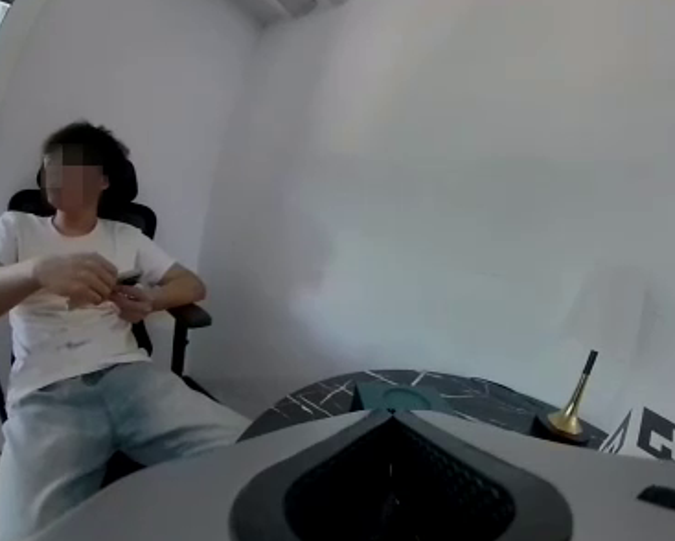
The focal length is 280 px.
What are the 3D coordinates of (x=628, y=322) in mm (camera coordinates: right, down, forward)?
(537, 100, 344)

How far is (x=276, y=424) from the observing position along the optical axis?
0.405 m

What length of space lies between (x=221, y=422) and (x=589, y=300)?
78.5 centimetres

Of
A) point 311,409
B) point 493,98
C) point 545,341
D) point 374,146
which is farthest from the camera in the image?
point 374,146

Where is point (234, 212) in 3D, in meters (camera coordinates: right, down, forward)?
(-0.449, -0.248, 1.188)

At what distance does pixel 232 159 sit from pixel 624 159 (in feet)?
4.693

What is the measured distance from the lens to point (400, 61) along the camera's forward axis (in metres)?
0.788

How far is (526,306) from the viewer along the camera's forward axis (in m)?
0.601

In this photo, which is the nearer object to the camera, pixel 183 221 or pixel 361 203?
pixel 361 203

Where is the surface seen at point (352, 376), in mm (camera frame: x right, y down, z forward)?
(29, 239, 604)

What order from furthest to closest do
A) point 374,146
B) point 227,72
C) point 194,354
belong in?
1. point 194,354
2. point 227,72
3. point 374,146

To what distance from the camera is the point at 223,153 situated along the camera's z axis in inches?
49.11

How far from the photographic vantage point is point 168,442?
488mm

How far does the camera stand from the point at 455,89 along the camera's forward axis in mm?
694

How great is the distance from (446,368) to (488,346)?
5.38 inches

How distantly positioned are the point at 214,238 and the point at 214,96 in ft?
2.129

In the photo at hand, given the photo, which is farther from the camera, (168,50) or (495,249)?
(168,50)

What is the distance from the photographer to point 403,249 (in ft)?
2.573

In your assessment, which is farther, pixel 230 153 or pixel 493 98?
pixel 230 153

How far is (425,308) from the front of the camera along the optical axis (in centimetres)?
74.9

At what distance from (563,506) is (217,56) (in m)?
1.576

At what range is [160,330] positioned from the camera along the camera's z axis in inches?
48.85

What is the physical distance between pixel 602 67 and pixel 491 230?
1.976 feet
